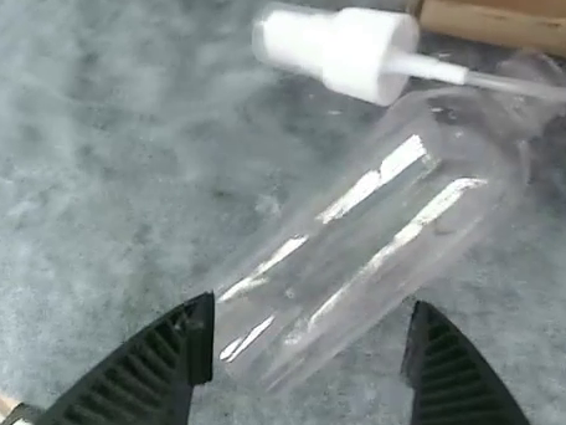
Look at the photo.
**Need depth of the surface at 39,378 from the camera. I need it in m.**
The depth is 0.220 m.

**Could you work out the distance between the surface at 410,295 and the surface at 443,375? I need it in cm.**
Estimated: 7.7 cm.

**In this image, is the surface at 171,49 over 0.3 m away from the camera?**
no

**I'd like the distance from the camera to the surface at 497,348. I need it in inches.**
I'd estimate 7.0 in.

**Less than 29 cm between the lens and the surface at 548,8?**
yes

